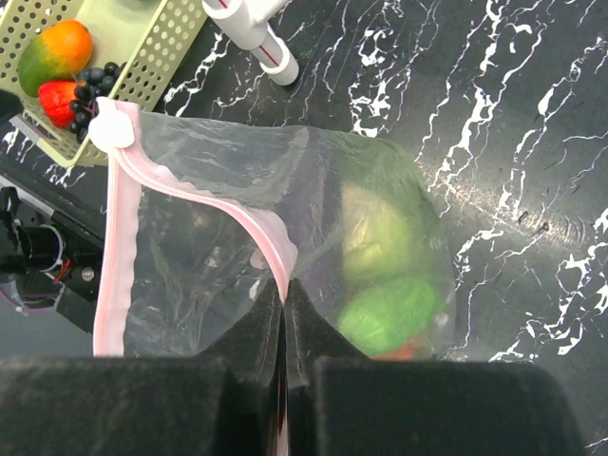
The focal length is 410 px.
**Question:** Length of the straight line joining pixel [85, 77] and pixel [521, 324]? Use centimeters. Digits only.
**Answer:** 57.1

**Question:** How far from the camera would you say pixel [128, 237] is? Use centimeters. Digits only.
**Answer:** 17.5

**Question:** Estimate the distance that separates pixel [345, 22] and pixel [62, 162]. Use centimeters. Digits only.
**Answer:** 36.3

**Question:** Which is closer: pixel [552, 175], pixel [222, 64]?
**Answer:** pixel [552, 175]

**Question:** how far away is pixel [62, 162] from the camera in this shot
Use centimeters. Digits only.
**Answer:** 46.7

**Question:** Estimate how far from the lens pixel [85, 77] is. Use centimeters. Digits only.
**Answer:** 50.2

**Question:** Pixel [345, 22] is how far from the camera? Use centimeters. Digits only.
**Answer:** 46.5

